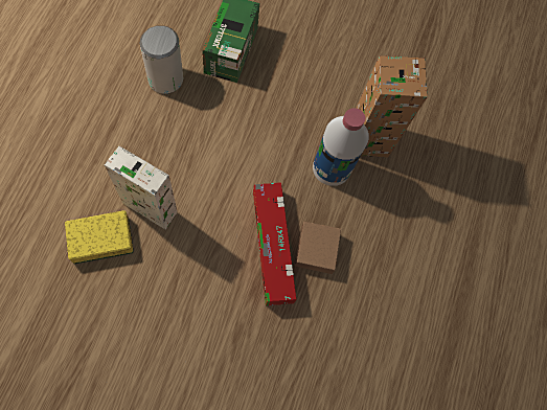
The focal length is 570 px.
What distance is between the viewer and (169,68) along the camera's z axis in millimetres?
965

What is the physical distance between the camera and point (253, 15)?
3.350 ft

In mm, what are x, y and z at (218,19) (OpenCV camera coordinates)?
(-99, -331, 1013)

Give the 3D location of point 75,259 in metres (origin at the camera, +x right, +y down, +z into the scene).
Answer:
(-0.319, 0.089, 0.899)

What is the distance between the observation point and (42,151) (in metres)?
0.98

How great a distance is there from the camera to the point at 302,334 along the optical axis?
0.92 m

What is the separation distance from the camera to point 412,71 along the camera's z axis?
849mm

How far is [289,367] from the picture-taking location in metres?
0.90

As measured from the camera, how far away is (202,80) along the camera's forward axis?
105.6 cm

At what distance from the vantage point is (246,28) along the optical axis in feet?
3.31

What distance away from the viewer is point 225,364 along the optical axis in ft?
2.92

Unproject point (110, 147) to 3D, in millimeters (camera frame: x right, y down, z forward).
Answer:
(-290, -101, 995)

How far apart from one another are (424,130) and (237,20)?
1.259ft

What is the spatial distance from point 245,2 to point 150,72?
0.713ft

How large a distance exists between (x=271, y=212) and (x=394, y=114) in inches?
9.56

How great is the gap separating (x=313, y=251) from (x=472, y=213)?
284 millimetres
